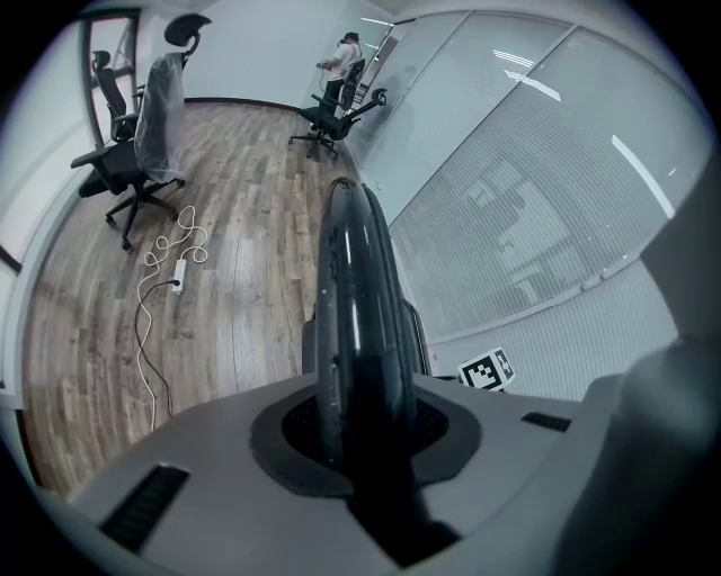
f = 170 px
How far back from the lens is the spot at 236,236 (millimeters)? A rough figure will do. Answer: around 993 millimeters
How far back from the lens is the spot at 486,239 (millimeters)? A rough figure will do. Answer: around 857 millimeters
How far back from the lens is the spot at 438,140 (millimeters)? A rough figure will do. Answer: around 1014 millimeters
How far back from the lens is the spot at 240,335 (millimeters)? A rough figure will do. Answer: around 801 millimeters
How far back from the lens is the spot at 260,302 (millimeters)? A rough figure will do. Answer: around 919 millimeters
